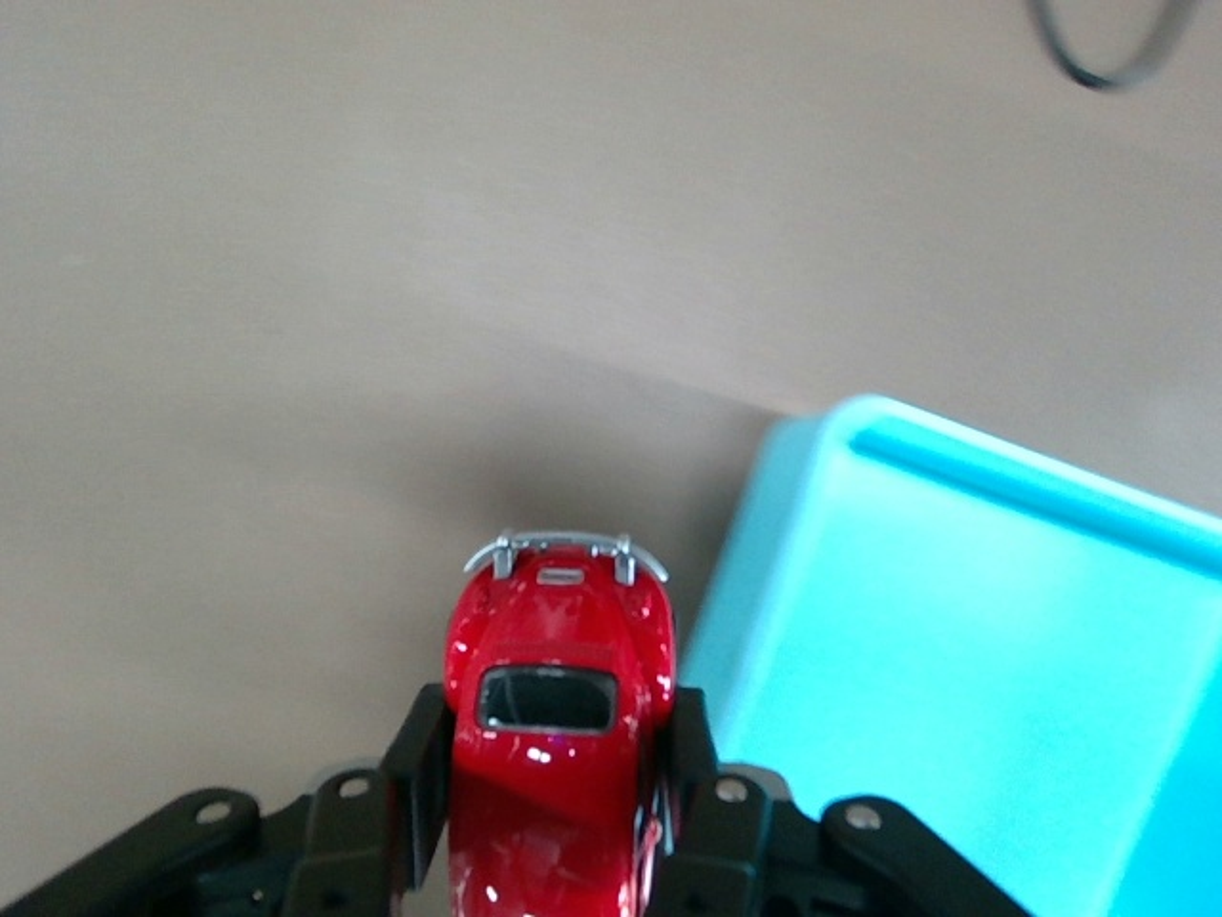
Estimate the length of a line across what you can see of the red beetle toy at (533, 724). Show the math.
Actual span: about 3.8 cm
Opposite edges: (457, 724), (665, 724)
Span in the image = 665 - 457 = 208 px
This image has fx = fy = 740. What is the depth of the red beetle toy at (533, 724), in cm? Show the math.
Depth = focal length * actual span / span in the image = 740 * 3.8 / 208 = 13.5 cm
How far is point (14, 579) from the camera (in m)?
0.30
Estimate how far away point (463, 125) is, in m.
0.29
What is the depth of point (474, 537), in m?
0.31
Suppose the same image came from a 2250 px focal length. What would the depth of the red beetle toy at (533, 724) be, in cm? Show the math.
Depth = focal length * actual span / span in the image = 2250 * 3.8 / 208 = 41.1 cm
